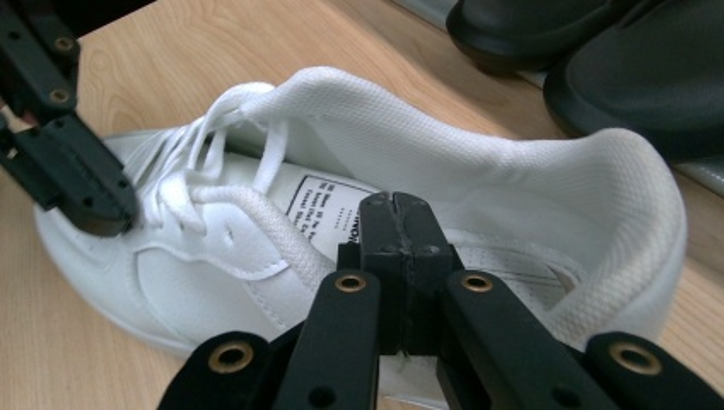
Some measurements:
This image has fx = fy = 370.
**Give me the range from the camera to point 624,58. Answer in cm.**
around 18.5cm

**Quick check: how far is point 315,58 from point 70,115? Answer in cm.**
around 19.6cm

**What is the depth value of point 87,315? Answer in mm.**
around 204mm

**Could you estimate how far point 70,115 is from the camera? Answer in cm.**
around 13.2cm

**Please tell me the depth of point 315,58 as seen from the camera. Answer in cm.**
around 29.6cm

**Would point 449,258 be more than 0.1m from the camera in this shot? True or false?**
false

